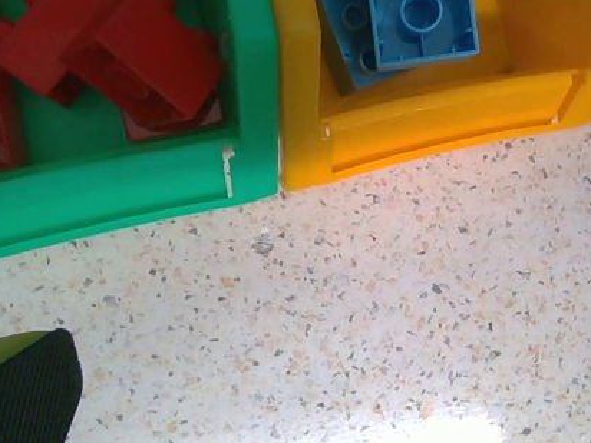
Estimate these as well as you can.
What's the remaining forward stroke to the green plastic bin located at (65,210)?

Roughly 2.5 inches

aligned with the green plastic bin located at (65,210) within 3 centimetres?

No

